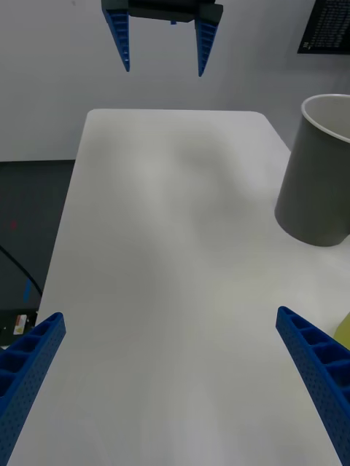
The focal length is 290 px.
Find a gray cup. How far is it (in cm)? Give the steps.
Position in the image: (313, 196)
Edges: (312, 97), (312, 244)
Apparent size = 244 - 97 = 147 px
True size ≈ 27.4 cm
Distance = focal length · true size / apparent size = 290 · 27.4 / 147 = 54.1 cm
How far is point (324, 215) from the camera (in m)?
0.51
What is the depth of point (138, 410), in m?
0.35
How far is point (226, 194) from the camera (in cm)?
67.5
